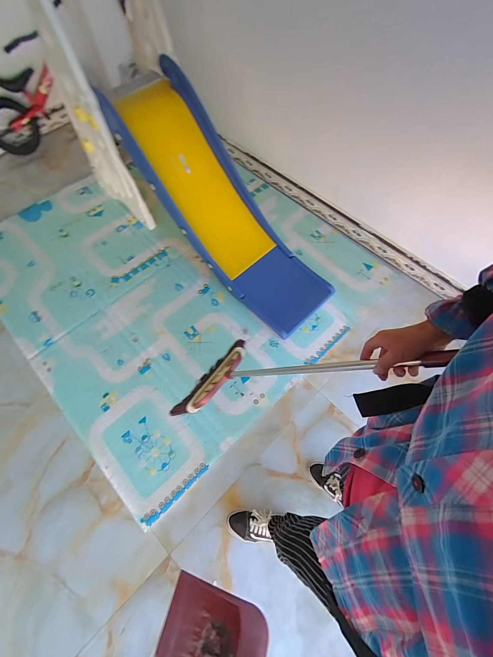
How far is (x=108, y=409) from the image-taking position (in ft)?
3.83

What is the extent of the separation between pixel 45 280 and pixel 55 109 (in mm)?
1262

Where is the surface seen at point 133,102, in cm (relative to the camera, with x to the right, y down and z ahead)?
(-49.2, -97.9, 131.1)

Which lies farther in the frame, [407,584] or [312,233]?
[312,233]

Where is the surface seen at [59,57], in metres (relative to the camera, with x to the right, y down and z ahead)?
(-0.669, -0.968, 1.083)

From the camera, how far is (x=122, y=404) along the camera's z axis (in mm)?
1176

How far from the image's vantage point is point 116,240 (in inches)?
63.84

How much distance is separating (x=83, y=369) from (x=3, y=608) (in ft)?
2.58

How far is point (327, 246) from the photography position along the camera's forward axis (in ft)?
5.28

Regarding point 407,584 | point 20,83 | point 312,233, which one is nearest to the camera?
point 407,584

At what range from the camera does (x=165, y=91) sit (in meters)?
1.30

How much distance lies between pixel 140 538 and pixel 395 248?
1.62 meters

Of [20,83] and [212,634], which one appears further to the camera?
[20,83]

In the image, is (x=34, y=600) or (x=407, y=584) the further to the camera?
(x=34, y=600)

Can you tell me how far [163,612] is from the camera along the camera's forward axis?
2.926ft

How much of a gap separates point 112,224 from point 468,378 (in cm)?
173.9

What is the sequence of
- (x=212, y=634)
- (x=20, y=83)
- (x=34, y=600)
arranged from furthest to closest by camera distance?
(x=20, y=83), (x=34, y=600), (x=212, y=634)

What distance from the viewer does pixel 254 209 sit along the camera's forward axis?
4.958ft

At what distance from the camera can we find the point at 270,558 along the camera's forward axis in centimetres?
97.8

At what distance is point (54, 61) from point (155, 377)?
1228 mm

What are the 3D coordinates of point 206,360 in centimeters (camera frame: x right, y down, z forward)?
(-17.1, 13.8, 124.5)

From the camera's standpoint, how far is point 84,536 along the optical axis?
98.7 cm

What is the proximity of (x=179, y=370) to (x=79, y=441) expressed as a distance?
18.00 inches
